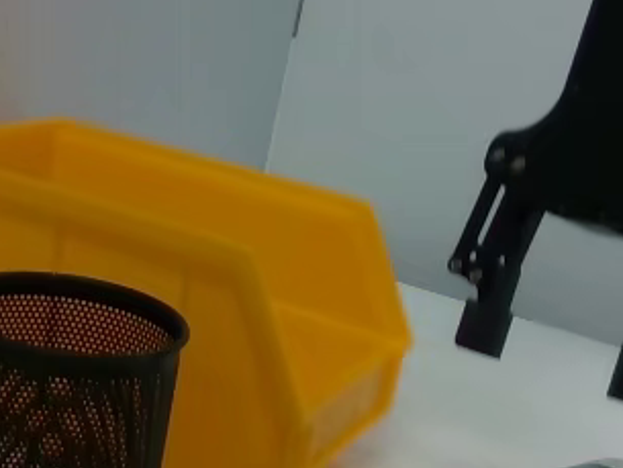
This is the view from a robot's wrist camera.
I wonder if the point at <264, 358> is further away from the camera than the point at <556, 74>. No
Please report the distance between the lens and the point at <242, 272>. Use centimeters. 47.0 cm
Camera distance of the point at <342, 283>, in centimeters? 59.6 cm
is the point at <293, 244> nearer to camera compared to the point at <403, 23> Yes
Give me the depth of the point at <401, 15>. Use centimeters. 95.6 cm
